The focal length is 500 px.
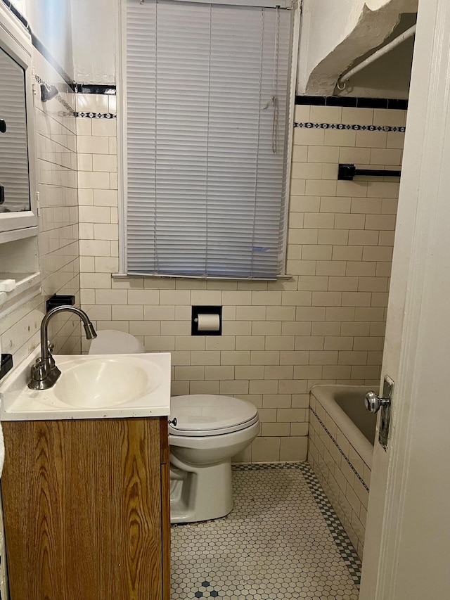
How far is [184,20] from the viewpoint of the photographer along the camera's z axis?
2.45m

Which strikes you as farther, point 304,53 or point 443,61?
point 304,53

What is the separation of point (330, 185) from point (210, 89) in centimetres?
81

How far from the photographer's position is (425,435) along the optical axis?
3.17 ft

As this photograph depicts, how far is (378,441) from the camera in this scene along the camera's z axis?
1.18m

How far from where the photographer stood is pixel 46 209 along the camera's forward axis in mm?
1901

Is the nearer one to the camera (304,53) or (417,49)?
(417,49)

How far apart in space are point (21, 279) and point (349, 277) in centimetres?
184

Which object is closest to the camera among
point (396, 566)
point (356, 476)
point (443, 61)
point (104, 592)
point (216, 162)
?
point (443, 61)

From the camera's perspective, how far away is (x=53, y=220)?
6.61 feet

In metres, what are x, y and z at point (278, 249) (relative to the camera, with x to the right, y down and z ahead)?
(0.30, -0.28, 2.73)

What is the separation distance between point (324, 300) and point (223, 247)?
0.66 m

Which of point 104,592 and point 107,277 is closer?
point 104,592

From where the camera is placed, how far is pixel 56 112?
6.76ft

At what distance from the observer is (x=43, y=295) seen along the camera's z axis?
6.11 ft

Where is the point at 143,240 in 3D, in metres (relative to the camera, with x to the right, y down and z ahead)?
(-0.43, -0.32, 2.65)

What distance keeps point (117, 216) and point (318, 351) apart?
1362mm

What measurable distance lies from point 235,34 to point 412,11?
1030 millimetres

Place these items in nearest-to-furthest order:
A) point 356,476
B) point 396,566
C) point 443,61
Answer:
point 443,61
point 396,566
point 356,476

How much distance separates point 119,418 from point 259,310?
1468 millimetres

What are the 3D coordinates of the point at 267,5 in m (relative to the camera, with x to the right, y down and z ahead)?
(0.21, -1.48, 2.48)

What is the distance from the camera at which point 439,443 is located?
3.01 feet

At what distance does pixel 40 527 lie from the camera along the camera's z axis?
146 cm
